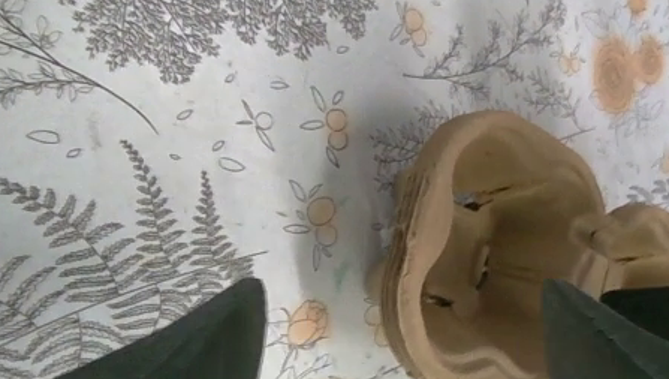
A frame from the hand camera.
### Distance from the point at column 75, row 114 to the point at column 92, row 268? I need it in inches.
1.9 in

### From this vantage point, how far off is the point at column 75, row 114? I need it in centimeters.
21.0 cm

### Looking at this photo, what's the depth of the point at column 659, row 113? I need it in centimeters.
39.0 cm

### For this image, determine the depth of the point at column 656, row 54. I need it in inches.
15.3 in

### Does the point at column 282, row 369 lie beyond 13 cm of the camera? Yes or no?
Yes

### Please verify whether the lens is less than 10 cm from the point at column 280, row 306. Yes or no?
No

